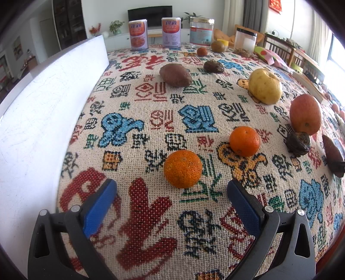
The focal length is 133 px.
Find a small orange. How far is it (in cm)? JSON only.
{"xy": [182, 168], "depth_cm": 9.7}
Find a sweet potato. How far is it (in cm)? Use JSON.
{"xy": [176, 74], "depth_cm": 18.0}
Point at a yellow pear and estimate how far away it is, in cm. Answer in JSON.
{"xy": [265, 85], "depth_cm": 15.9}
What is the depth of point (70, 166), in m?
0.121
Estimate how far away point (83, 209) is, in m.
0.062
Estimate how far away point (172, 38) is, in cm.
34.2
